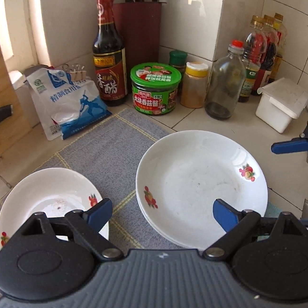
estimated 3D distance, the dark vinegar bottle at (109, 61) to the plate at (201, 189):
11 inches
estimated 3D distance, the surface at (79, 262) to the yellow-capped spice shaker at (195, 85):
15 inches
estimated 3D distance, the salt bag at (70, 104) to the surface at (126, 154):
6 inches
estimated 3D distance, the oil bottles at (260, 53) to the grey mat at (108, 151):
16 inches
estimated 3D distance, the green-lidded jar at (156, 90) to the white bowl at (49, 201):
10 inches
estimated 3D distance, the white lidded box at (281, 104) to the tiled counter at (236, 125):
5 inches
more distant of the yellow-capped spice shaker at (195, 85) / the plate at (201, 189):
the yellow-capped spice shaker
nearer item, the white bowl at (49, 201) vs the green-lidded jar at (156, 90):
the white bowl
